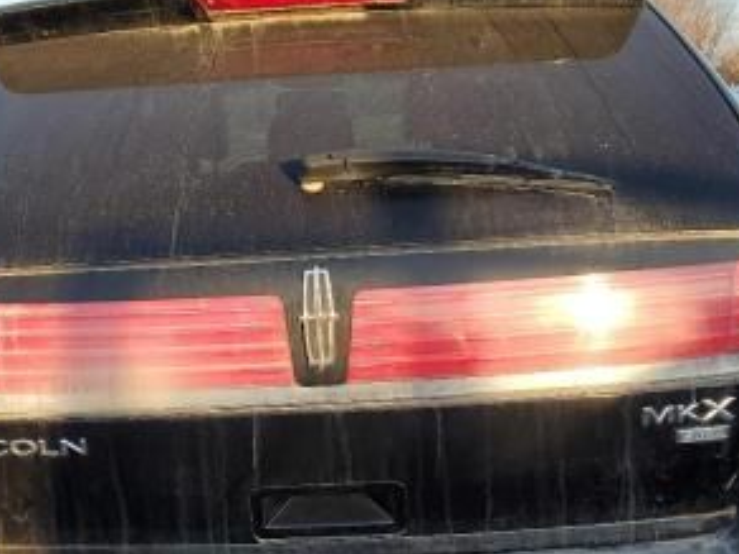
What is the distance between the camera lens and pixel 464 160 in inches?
91.0

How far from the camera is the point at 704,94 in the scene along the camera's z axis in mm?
2589

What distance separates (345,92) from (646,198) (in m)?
0.65

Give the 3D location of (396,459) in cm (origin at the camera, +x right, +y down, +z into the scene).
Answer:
(5, 32, 219)

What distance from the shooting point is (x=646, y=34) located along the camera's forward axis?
275 centimetres

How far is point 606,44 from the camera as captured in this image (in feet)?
8.82

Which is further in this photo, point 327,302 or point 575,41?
point 575,41

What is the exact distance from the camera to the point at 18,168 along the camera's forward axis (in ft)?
7.99

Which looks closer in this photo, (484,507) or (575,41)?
(484,507)

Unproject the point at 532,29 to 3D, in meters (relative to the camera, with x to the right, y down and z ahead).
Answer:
(0.34, -0.51, 2.69)

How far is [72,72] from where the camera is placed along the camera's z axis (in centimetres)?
267

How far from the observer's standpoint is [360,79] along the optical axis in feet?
8.45

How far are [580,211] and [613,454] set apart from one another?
1.42 feet

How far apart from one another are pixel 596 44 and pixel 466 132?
43cm

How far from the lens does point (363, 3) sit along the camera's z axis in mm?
2658

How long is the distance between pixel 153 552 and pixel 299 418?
376 mm

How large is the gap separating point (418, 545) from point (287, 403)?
36 centimetres

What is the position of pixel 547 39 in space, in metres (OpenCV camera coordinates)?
(0.36, -0.49, 2.67)

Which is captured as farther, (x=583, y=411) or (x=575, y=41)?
(x=575, y=41)

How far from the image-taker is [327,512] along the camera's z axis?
222 centimetres

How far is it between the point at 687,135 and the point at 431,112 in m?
0.49
